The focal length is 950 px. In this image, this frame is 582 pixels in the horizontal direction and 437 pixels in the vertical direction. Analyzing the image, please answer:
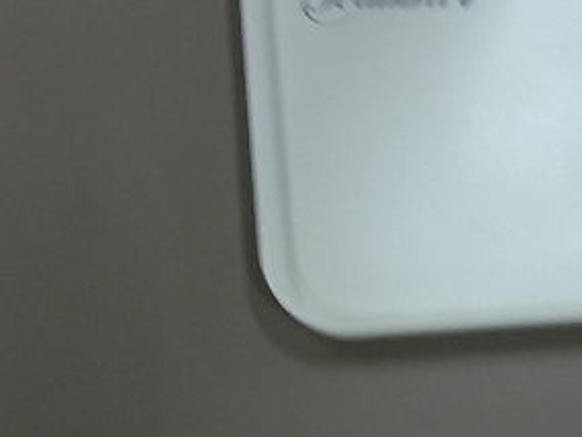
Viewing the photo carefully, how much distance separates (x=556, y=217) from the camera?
1.601 ft

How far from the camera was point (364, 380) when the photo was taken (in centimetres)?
44.9

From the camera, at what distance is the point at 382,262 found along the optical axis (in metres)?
0.478

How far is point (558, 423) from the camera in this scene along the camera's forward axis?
0.433 meters

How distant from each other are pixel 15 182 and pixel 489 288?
251 mm

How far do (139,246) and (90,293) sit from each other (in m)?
0.034

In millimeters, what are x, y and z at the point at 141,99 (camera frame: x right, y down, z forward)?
(-82, -66, 535)

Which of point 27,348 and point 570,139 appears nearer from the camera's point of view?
point 27,348

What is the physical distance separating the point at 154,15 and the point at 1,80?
0.306 feet

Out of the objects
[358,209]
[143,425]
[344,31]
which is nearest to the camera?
[143,425]

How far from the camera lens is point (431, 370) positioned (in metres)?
0.450

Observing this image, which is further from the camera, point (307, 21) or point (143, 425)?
point (307, 21)

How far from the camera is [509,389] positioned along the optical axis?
1.453 ft

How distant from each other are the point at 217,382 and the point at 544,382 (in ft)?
0.508

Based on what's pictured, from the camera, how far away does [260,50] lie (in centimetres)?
54.3

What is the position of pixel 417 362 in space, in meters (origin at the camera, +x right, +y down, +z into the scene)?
(0.061, 0.069, 0.452)

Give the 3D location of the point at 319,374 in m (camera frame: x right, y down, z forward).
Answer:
(0.014, 0.074, 0.451)

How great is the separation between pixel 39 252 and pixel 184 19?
0.164 m

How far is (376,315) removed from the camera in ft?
1.522

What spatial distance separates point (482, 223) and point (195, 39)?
0.198 metres

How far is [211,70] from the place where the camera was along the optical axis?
0.543m

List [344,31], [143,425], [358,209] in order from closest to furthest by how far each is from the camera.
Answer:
1. [143,425]
2. [358,209]
3. [344,31]
